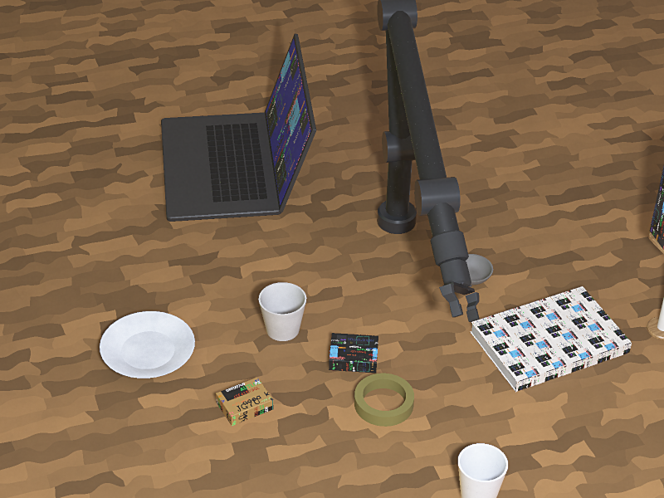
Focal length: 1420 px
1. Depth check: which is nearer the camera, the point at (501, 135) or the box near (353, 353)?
the box near (353, 353)
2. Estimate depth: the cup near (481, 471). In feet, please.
7.7 ft
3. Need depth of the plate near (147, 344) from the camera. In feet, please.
8.5 ft
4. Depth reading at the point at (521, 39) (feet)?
11.2 ft
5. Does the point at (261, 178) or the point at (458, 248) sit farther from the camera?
the point at (261, 178)
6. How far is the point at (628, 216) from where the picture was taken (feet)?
9.5 ft
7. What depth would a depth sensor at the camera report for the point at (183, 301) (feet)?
8.8 ft
